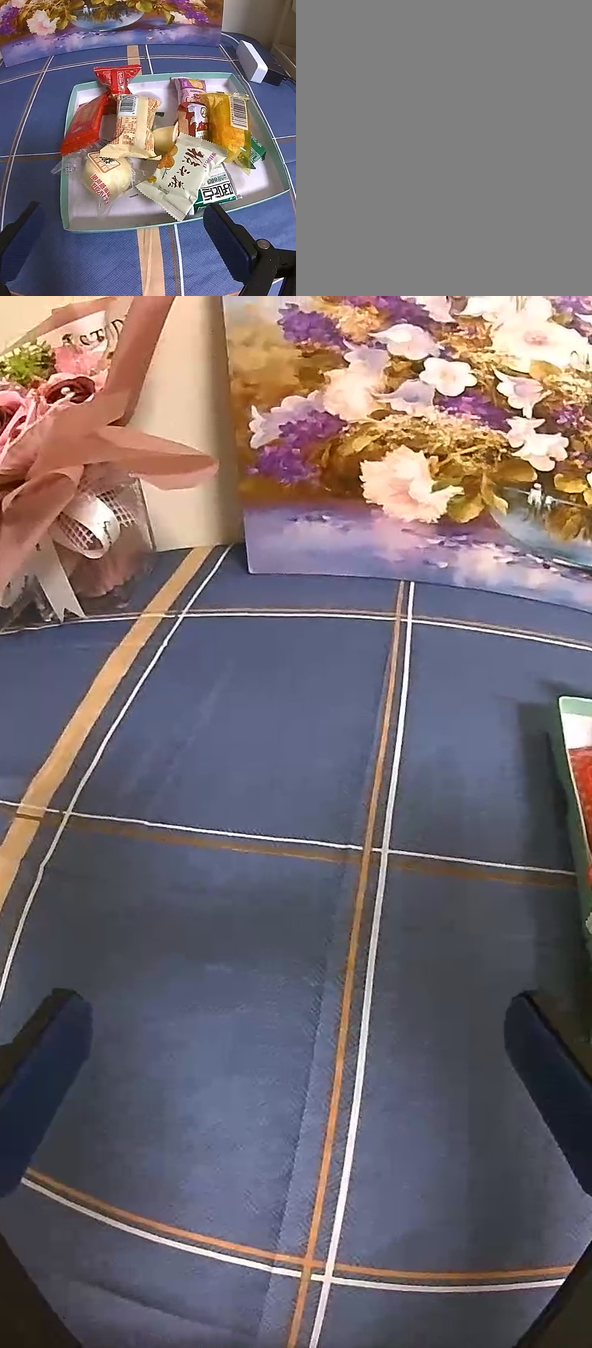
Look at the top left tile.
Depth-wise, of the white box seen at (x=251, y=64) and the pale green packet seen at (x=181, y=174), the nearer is the pale green packet.
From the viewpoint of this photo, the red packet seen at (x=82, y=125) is 231 mm away.
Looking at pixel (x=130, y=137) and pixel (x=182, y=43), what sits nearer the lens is pixel (x=130, y=137).
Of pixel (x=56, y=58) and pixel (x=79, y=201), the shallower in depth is pixel (x=79, y=201).
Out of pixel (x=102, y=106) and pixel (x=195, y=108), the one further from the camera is pixel (x=102, y=106).
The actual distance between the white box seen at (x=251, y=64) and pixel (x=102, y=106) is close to 330 mm.
